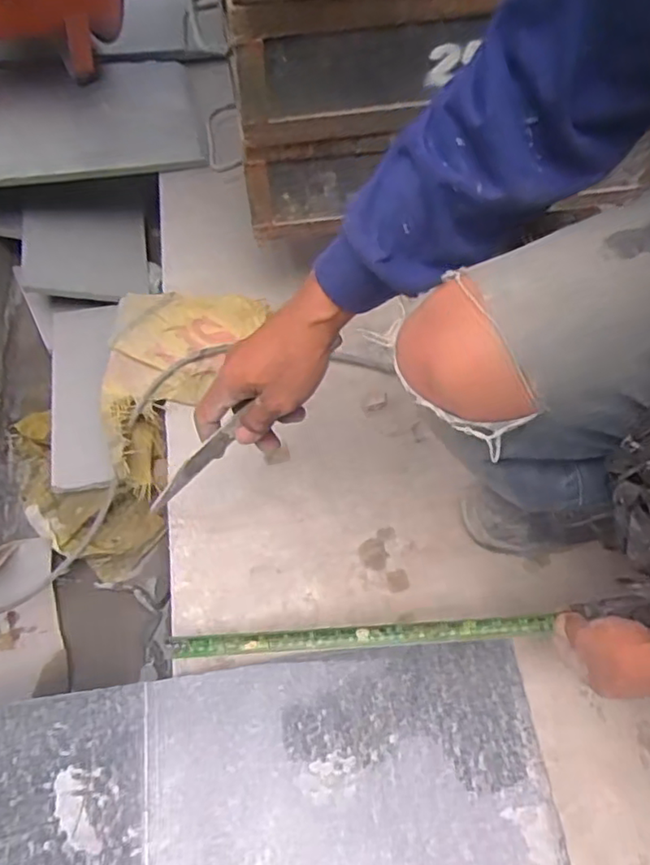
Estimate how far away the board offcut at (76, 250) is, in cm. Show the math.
Opposite edges: (21, 255), (146, 255)
Actual size ≈ 23.1 cm
Size in pixels = 146 − 21 = 125 px
Focal length ≈ 610 px
Distance = focal length × actual size / size in pixels = 610 × 23.1 / 125 = 112.7 cm
